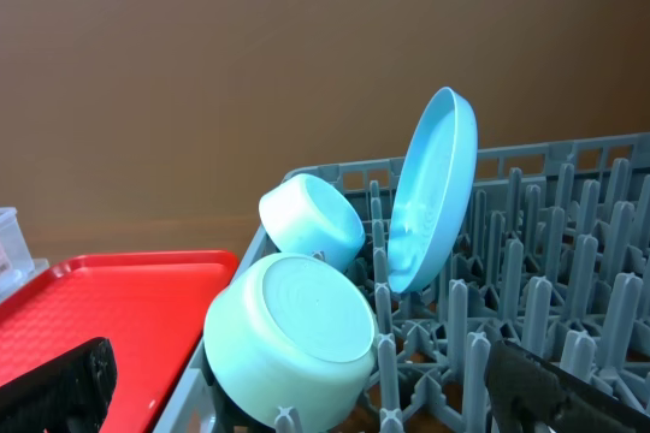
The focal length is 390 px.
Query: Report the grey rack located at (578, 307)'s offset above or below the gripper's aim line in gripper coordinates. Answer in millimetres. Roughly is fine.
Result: 130 millimeters down.
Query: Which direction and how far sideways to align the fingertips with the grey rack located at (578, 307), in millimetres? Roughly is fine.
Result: 227 millimeters to the right.
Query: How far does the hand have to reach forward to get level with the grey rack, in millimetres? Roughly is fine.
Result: About 188 millimeters.
